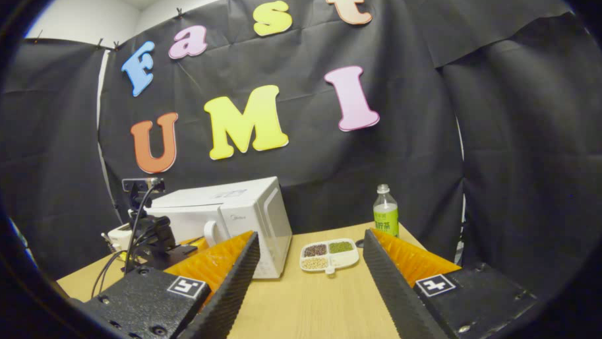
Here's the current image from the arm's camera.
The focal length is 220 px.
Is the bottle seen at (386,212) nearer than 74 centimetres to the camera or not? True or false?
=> true
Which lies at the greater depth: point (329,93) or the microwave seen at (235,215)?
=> point (329,93)
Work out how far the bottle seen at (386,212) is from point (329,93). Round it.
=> 60 centimetres
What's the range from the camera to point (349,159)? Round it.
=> 84 centimetres
